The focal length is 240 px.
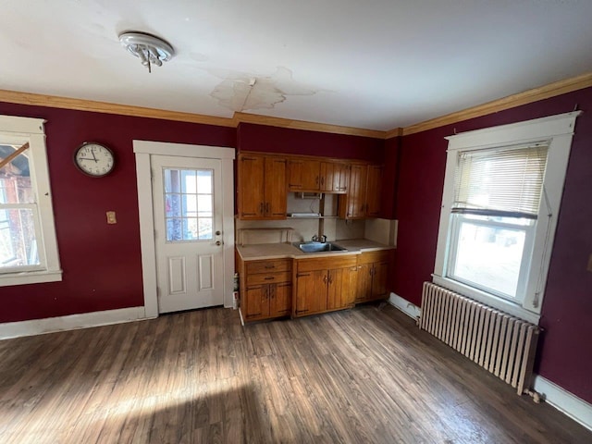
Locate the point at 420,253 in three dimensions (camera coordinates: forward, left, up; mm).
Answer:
(3025, -1564, -401)

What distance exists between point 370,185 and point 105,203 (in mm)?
3310

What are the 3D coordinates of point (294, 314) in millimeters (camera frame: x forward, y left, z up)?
(2973, 17, -1137)

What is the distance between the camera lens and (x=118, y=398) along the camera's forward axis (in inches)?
72.4

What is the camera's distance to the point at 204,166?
2994 mm

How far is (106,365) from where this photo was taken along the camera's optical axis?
216cm

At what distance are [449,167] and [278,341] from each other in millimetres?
2632

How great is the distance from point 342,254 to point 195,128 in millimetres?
2393

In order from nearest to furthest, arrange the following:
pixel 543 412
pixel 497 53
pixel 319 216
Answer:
pixel 497 53, pixel 543 412, pixel 319 216

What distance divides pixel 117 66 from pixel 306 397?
2849 millimetres

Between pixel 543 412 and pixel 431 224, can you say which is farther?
pixel 431 224

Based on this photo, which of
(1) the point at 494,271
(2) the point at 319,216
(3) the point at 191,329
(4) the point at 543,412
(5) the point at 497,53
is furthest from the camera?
(2) the point at 319,216

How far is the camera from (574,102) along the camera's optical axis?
5.71 feet

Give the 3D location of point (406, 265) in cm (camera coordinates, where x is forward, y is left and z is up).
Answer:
(325, -149, -58)

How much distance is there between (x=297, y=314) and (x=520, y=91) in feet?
9.95

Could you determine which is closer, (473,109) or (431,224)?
(473,109)

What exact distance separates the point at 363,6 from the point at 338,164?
2191 millimetres

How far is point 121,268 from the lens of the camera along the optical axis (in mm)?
2805

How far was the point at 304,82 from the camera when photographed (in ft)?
6.31

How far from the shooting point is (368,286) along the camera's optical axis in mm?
3359

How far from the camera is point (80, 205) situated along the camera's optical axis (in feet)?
8.48

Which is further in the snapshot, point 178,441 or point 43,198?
point 43,198

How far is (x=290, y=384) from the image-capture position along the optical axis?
2.01 m
